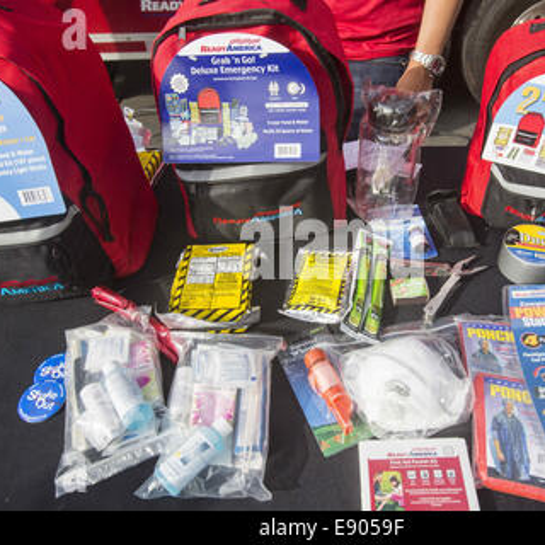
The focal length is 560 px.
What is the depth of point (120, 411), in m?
0.626
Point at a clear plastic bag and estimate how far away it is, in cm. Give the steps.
Location: (109, 402)
Edges: (84, 491), (123, 319)
Span in pixels = √((123 − 84)² + (491 − 319)²) = 176 px
True span ≈ 20.0 cm
Depth = focal length × true span ÷ span in pixels = 560 × 20.0 ÷ 176 = 63.6 cm
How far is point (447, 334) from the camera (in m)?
0.730
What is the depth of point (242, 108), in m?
0.728
